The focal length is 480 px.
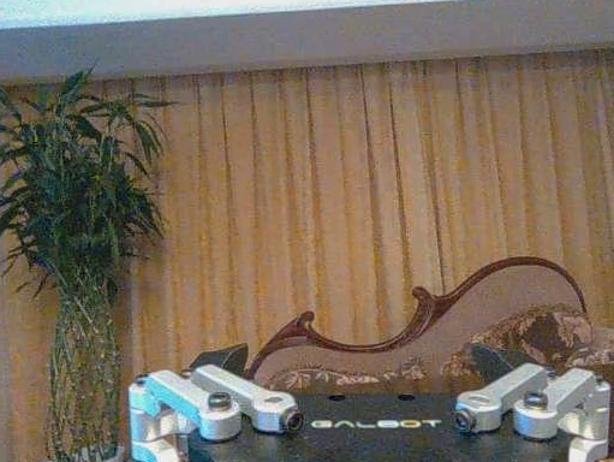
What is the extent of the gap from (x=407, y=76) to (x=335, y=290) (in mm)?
1386

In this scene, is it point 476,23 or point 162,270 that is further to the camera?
point 162,270

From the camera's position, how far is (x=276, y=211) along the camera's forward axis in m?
2.896

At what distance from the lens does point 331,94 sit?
2.946 metres

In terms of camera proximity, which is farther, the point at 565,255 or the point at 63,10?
the point at 565,255

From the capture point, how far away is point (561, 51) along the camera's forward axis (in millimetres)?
2889

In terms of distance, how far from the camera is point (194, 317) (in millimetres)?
2870

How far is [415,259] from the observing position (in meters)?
2.792

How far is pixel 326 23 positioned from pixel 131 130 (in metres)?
1.392

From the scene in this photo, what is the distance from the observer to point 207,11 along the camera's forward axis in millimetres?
2184

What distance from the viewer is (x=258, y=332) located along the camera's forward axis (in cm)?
284.7

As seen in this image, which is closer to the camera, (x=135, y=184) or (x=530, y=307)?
(x=530, y=307)

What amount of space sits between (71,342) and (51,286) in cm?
66.6

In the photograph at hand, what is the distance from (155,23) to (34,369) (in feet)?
6.853

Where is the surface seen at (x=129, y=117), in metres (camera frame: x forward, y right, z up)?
(2.476, -0.900, 0.577)

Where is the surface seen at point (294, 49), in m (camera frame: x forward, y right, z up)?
(2.622, -0.062, 0.990)

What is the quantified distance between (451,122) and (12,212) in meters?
2.386

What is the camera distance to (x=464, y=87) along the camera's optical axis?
2937 mm

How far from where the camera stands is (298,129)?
2.933m

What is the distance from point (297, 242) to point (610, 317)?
1.979 meters

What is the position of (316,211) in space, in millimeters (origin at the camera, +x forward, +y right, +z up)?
(2881, 62, 120)
